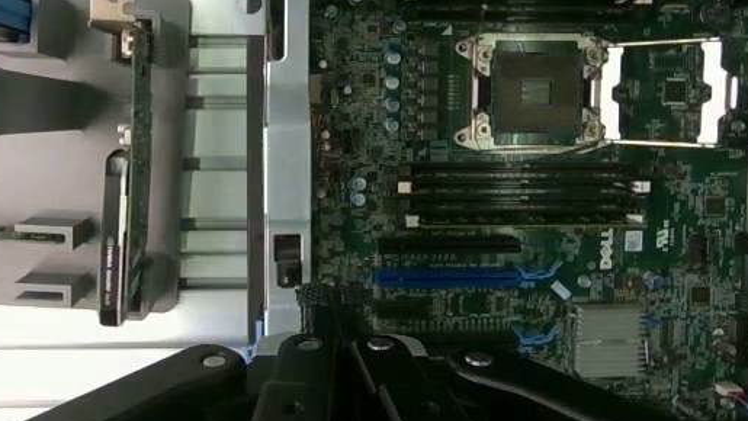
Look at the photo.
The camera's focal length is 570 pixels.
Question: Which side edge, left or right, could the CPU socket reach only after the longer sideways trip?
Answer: left

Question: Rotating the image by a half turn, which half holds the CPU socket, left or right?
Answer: left

